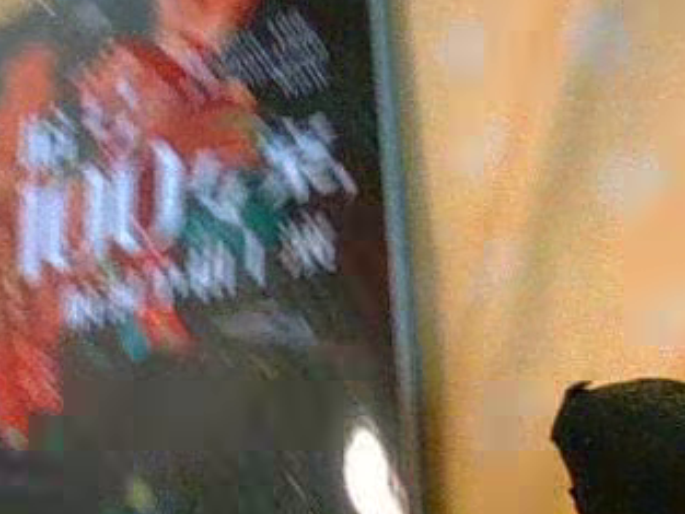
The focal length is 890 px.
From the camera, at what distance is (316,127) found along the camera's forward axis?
0.174m

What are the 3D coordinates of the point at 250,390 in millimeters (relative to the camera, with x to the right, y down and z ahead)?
(-16, 24, 155)

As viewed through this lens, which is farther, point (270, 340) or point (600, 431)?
point (270, 340)

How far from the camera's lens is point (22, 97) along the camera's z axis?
0.216m

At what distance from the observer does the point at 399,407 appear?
142 mm

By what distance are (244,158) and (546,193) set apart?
0.199 ft

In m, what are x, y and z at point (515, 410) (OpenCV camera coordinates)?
(0.026, 0.024, 0.139)

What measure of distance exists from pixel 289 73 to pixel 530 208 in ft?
0.203

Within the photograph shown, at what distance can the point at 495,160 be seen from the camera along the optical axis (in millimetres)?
155

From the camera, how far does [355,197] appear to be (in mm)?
163

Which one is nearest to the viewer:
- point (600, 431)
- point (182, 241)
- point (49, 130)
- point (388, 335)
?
point (600, 431)

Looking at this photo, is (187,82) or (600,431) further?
(187,82)

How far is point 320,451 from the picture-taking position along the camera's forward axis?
0.145 m

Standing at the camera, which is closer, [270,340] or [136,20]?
[270,340]

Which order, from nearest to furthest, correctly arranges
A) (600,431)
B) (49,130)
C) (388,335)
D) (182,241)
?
1. (600,431)
2. (388,335)
3. (182,241)
4. (49,130)

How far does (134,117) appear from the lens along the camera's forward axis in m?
0.198

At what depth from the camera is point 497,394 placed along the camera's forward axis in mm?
141

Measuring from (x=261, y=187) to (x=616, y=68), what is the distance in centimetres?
6.4

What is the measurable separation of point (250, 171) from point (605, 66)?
65 millimetres

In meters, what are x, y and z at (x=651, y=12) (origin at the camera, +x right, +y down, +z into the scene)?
(0.049, -0.039, 0.157)

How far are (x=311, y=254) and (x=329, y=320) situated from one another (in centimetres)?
1.4

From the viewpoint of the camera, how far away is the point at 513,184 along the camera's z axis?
15.1 cm

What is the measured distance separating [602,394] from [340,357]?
58mm
